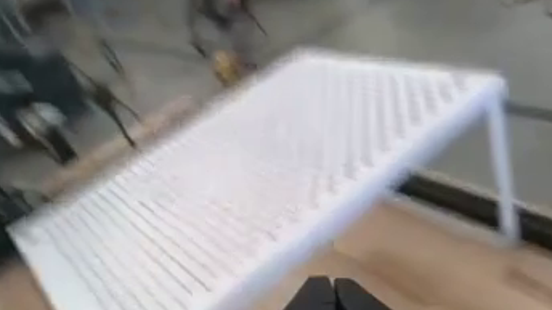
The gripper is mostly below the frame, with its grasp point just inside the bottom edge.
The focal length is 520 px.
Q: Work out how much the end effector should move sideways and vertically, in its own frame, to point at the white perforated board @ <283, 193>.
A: left 1.2 centimeters, down 5.2 centimeters
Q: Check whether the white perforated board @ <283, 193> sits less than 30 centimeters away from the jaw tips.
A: yes
